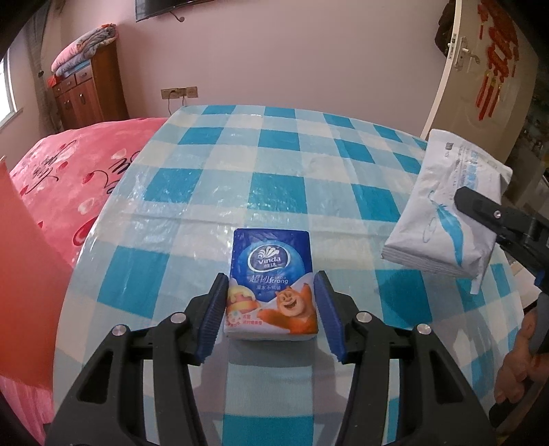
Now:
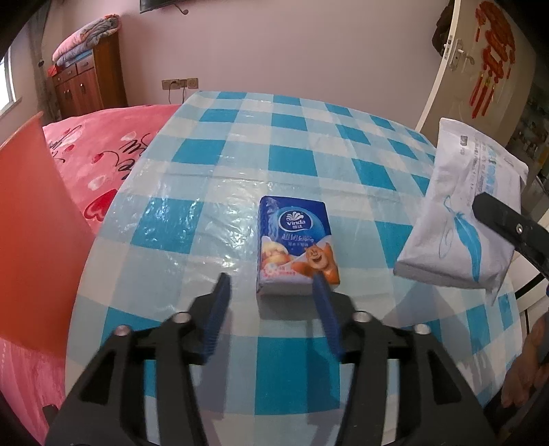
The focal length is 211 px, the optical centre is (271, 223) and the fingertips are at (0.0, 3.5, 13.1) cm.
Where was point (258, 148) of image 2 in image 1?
[239, 176]
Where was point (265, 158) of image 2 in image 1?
[246, 190]
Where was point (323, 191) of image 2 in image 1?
[313, 233]
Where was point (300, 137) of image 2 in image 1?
[290, 160]
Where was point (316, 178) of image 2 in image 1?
[305, 216]
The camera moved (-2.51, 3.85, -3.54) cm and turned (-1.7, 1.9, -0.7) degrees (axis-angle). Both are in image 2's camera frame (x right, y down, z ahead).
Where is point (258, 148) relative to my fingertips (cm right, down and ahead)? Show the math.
Match in image 1: (239, 176)
Lens distortion: small
Corrected for the turn = (239, 176) rotated by (1.7, -1.9, 0.7) degrees = (232, 169)
Shift in x = 232 − 258 = -26 px
Pixels from centre = 232 − 271 = -39 px
Depth = (focal length × move right − pixels from centre × move ahead) / shift = (211 × (-2.51) − (-39) × (-3.54)) / (-26) = (-529.61 − 138.06) / (-26) = -667.67 / (-26) = 25.7 cm
Right of the camera ≈ -1.7 cm
Down from the camera ≈ -9.7 cm
From the fingertips = (right, down, depth) − fingertips = (-1.7, -9.7, 25.7) − (0.0, 3.5, 13.1) = (-1.7, -13.2, 12.6) cm
Between the fingers? no
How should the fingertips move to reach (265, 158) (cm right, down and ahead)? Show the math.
Match in image 1: (246, 190)
Lens distortion: small
Corrected for the turn = (246, 190) rotated by (1.7, -1.9, 0.7) degrees = (239, 183)
Shift in x = 239 − 265 = -26 px
Pixels from centre = 239 − 271 = -32 px
Depth = (focal length × move right − pixels from centre × move ahead) / shift = (211 × (-2.51) − (-32) × (-3.54)) / (-26) = (-529.61 − 113.28) / (-26) = -642.89 / (-26) = 24.7 cm
Right of the camera ≈ -0.7 cm
Down from the camera ≈ -7.9 cm
From the fingertips = (right, down, depth) − fingertips = (-0.7, -7.9, 24.7) − (0.0, 3.5, 13.1) = (-0.7, -11.4, 11.6) cm
Between the fingers? no
